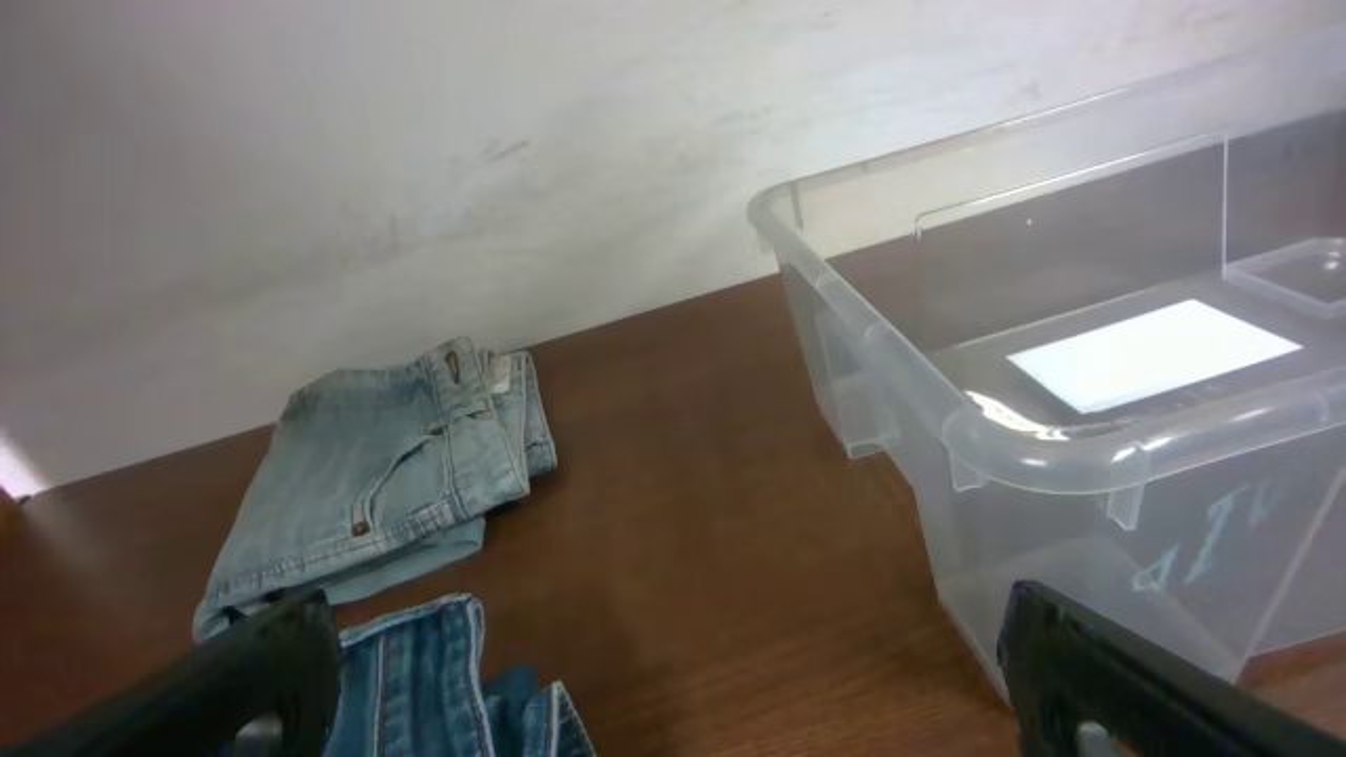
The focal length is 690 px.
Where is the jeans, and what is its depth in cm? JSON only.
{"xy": [413, 444], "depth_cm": 47.1}
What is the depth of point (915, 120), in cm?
59.2
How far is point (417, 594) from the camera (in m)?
0.37
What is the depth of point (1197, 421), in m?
0.15
